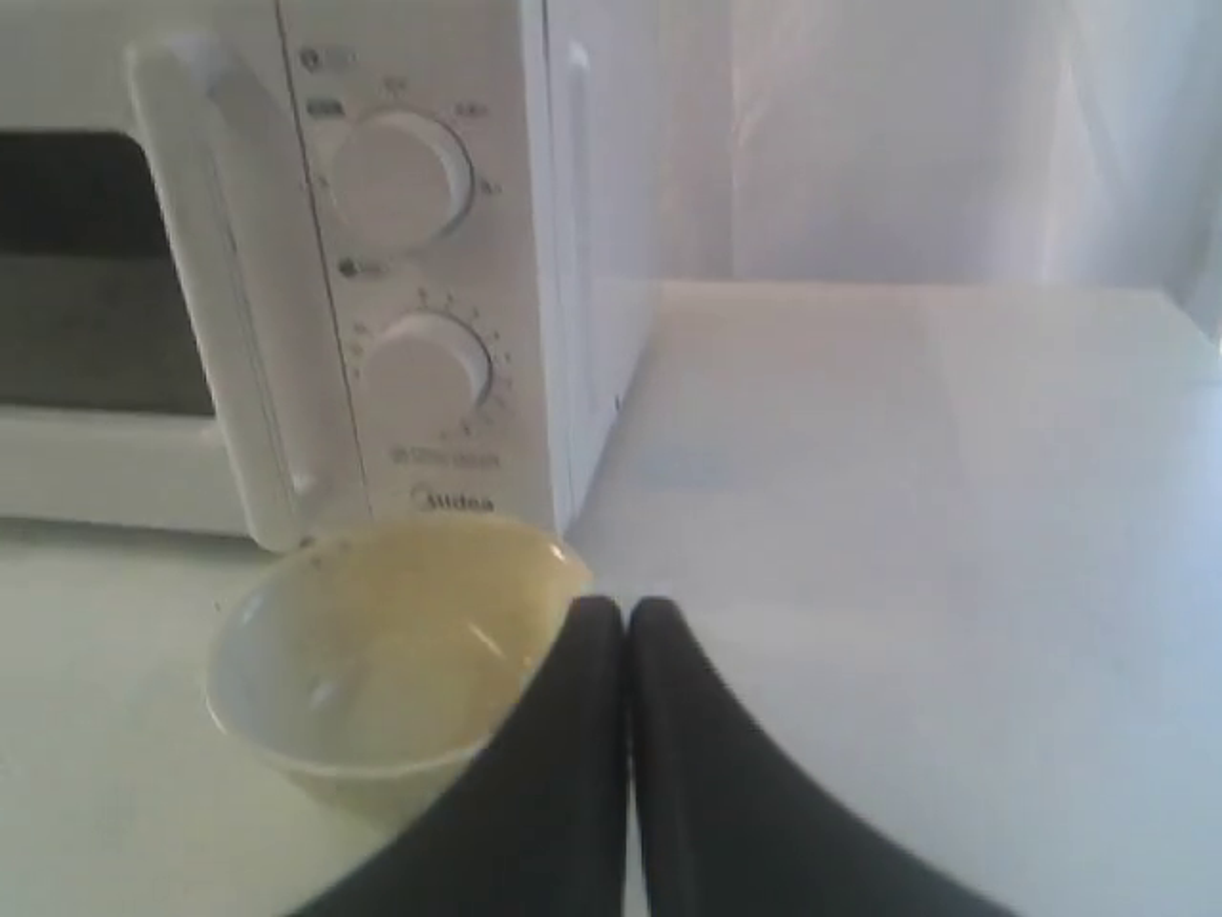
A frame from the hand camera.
| farther from camera (the bowl at 375,660 vs the round white knob at 401,170) | bowl |
| gripper opening for the round white knob at 401,170 (inches) | 1.9 |
| depth at the microwave at 329,247 (inches) | 13.3 |
